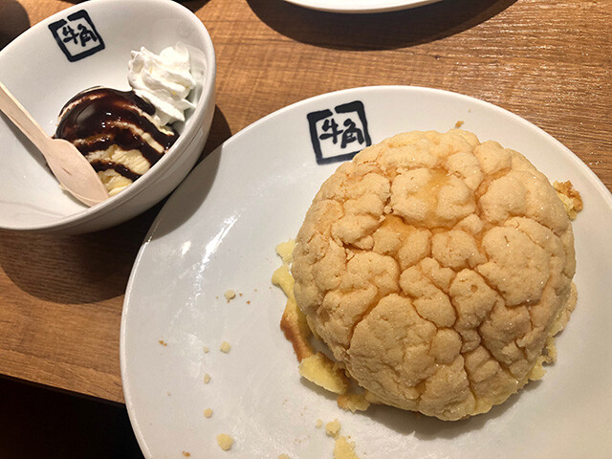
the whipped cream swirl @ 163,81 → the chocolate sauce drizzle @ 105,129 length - 35 millimetres.
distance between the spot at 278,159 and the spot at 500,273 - 116 millimetres.
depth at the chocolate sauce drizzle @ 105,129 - 283 millimetres.
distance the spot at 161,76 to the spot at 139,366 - 133 millimetres.
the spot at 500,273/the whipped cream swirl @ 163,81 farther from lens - The whipped cream swirl @ 163,81.
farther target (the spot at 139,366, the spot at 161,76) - The spot at 161,76.
